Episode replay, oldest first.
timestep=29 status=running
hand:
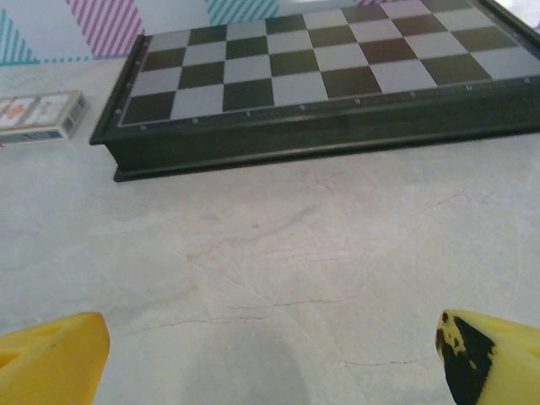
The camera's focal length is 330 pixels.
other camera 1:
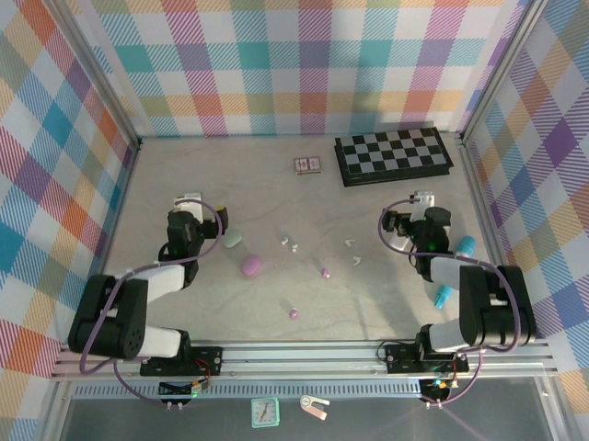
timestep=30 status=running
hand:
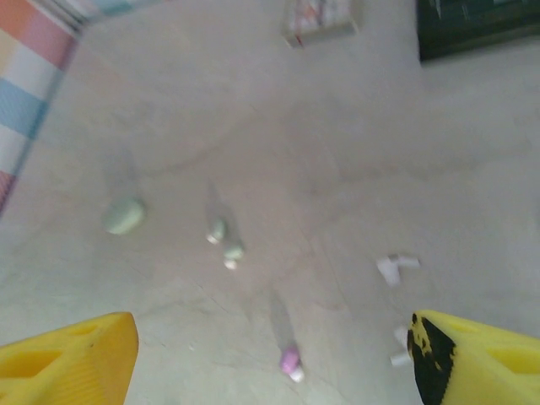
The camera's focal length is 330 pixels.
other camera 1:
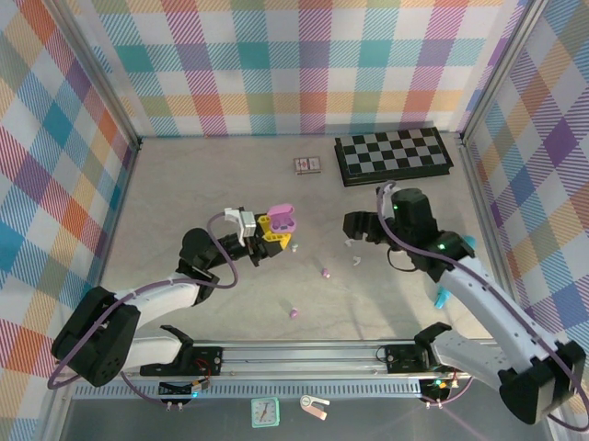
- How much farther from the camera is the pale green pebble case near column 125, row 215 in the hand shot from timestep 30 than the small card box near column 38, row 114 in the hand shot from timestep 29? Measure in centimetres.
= 10.5
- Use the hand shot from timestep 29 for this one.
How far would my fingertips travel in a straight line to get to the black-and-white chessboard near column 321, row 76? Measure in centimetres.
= 22.4
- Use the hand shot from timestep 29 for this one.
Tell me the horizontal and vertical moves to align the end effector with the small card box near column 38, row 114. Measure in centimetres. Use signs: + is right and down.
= (-22.4, -0.9)
